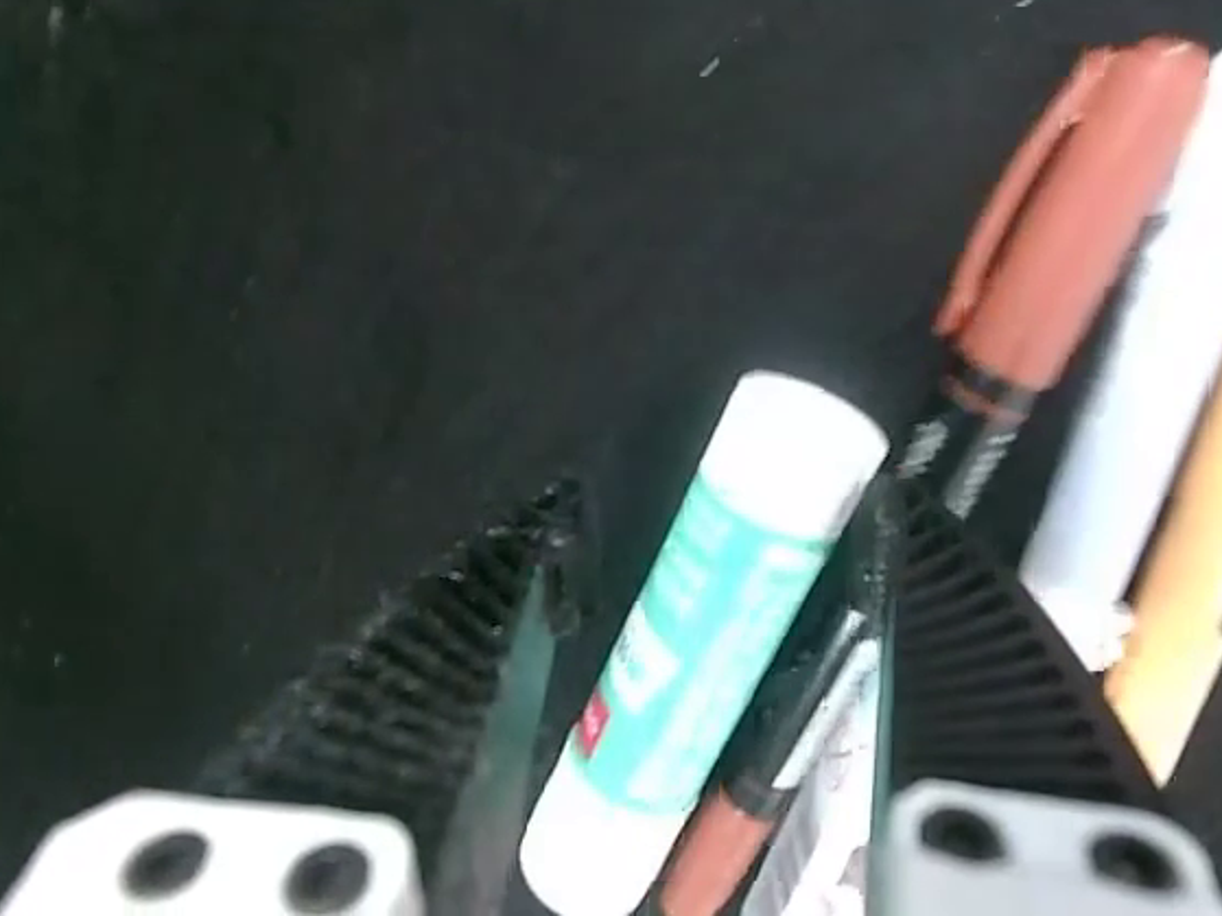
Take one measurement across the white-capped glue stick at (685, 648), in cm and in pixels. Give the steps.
True span ≈ 1.8 cm
Edge pixels: (628, 618), (755, 686)
Span in the image = √((755 - 628)² + (686 - 618)²) = 144 px
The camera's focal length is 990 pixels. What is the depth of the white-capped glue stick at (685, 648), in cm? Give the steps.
Depth = focal length × true span / span in the image = 990 × 1.8 / 144 = 12.4 cm
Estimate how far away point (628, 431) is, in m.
0.132
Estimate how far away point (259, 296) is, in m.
0.128
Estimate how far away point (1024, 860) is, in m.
0.072
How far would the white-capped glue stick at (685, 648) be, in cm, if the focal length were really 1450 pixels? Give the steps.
Depth = focal length × true span / span in the image = 1450 × 1.8 / 144 = 18.1 cm
